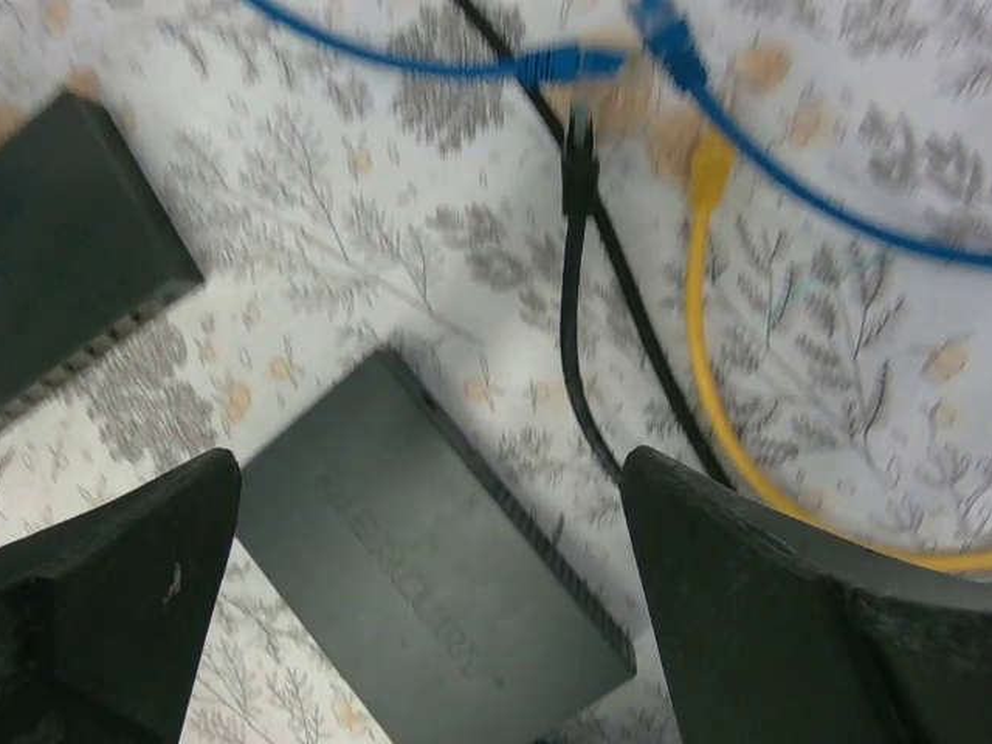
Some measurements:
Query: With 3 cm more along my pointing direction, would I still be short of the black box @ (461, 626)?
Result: no
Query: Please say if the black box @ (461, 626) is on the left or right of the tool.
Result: Confirmed: right.
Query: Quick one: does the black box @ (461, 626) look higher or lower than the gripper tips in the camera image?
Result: The black box @ (461, 626) is lower in the camera image.
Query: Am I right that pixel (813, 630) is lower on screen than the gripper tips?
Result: Yes.
